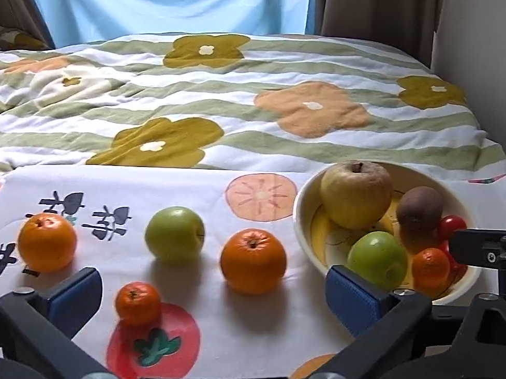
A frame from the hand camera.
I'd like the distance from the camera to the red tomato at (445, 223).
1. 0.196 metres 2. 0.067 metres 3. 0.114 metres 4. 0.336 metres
4. 0.336 metres
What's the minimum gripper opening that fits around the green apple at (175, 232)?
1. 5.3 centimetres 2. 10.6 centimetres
1. 5.3 centimetres
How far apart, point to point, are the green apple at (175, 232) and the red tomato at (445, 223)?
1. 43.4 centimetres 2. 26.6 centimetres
2. 26.6 centimetres
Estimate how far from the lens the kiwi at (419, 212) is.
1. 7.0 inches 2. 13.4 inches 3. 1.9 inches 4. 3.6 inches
2. 13.4 inches
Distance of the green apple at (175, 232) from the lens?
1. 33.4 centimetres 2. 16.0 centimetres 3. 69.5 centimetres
1. 33.4 centimetres
